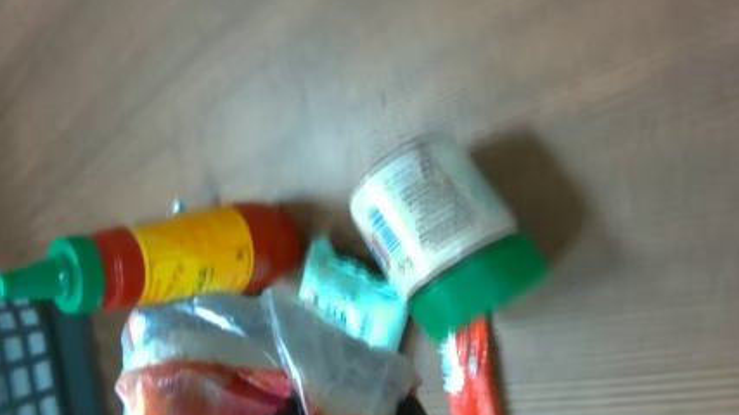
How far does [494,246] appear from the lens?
9.72 inches

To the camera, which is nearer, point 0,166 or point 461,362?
point 461,362

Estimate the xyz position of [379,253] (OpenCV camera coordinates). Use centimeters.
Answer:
(0.5, 2.2, 27.0)

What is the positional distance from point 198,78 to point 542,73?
0.911 ft

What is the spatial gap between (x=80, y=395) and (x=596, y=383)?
0.53 m

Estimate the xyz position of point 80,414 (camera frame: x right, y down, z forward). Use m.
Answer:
(-0.303, 0.217, 0.572)

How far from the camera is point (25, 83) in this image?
2.084 feet

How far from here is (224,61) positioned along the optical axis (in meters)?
0.42

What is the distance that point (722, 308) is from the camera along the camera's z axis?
9.48 inches

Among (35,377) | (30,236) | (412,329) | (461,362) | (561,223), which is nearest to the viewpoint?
(561,223)

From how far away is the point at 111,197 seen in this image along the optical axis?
538mm

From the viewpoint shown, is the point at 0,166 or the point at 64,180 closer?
the point at 64,180

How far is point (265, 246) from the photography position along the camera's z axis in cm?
35.3

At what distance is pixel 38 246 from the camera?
0.65 meters

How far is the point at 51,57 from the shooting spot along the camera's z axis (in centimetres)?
59.2

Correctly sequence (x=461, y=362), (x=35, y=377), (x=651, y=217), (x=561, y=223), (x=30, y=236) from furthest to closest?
(x=30, y=236) > (x=35, y=377) > (x=461, y=362) > (x=561, y=223) > (x=651, y=217)

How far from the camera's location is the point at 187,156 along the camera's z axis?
0.46 metres

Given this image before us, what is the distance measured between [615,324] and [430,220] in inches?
4.09

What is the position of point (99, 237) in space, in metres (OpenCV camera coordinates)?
(-0.141, 0.016, 0.287)

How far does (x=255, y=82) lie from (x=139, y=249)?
0.16 meters

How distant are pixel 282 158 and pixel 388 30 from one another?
0.12 metres

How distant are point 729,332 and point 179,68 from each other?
16.26 inches

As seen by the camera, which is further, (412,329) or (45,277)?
(412,329)
